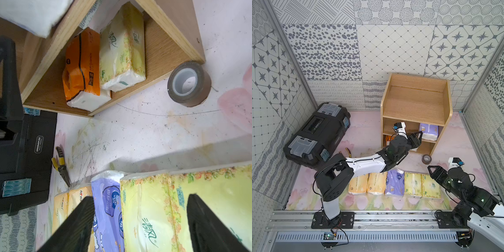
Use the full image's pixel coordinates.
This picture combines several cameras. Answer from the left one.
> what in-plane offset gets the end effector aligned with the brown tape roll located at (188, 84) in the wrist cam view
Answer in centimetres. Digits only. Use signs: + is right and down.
[7.2, -3.1]
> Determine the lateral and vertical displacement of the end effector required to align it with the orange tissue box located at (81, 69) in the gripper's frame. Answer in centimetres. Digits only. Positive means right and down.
[-12.0, -3.7]
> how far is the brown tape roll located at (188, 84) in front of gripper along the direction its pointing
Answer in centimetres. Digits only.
16.0
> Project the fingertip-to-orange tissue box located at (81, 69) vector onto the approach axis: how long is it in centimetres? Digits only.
25.1
